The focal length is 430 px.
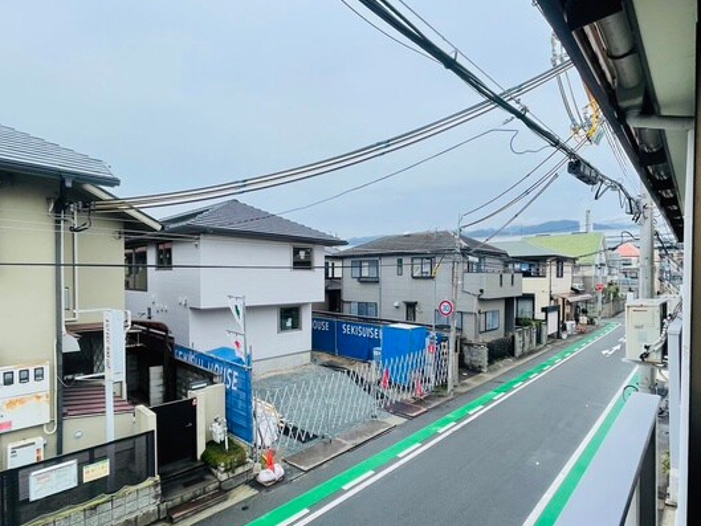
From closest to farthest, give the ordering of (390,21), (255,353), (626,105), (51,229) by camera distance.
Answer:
(626,105) → (390,21) → (51,229) → (255,353)

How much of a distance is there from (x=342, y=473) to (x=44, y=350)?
5.39 m

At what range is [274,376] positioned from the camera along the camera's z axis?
1397 cm

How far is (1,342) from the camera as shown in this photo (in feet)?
21.9

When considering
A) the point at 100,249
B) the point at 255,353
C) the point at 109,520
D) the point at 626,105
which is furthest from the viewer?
the point at 255,353

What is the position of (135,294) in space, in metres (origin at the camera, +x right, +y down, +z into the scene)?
(-7.80, 1.22, 16.08)

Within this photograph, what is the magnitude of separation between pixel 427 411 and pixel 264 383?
5120 millimetres

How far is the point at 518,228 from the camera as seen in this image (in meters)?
54.7

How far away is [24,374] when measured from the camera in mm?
6722

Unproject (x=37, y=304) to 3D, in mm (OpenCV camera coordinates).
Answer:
(-4973, 682, 7089)

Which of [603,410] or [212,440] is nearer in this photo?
[212,440]

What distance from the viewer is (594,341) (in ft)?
68.5

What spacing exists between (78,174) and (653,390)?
10451 mm

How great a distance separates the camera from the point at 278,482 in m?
7.42

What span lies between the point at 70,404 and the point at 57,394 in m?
0.74

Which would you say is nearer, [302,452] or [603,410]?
[302,452]

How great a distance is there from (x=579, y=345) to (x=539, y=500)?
1551cm

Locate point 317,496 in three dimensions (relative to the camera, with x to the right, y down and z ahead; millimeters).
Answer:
(-536, 3886, 6953)

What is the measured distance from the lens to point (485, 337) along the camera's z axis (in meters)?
17.1

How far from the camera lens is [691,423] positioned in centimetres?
164

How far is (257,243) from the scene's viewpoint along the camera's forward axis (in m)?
14.3

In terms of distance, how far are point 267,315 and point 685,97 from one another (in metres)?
13.6

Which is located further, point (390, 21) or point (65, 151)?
point (65, 151)
